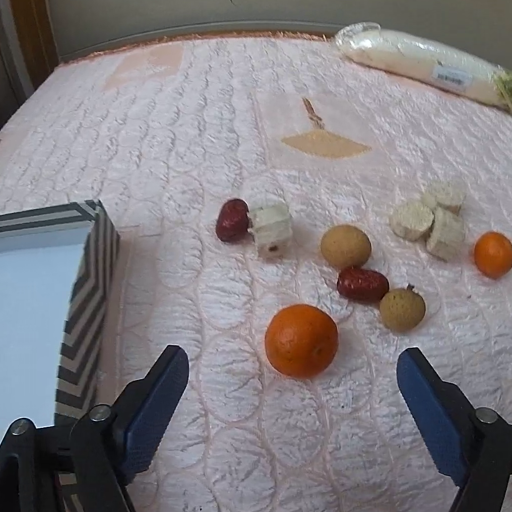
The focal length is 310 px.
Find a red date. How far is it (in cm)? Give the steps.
Pixel: (359, 284)
Opposite edges: (337, 280), (388, 290)
Apparent size = √((388 - 337)² + (290 - 280)²) = 52 px
True size ≈ 2.9 cm
Distance from the camera = focal length · true size / apparent size = 310 · 2.9 / 52 = 17.3 cm
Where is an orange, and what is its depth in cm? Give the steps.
Pixel: (300, 336)
Opposite edges: (289, 375), (313, 306)
Apparent size = √((313 - 289)² + (375 - 306)²) = 73 px
True size ≈ 3.2 cm
Distance from the camera = focal length · true size / apparent size = 310 · 3.2 / 73 = 13.6 cm
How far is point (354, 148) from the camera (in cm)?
24.3
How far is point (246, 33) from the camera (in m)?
0.406
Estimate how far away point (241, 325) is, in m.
0.156
